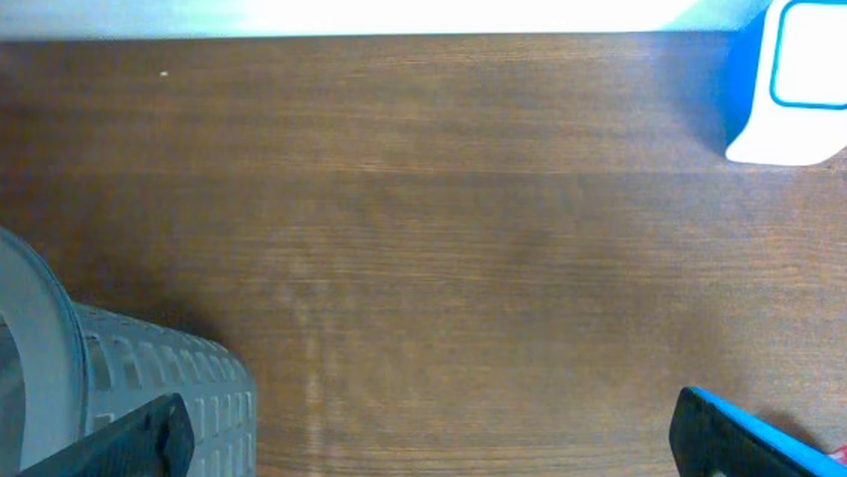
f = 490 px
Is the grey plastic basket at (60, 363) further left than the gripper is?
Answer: yes
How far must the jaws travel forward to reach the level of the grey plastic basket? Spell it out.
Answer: six centimetres
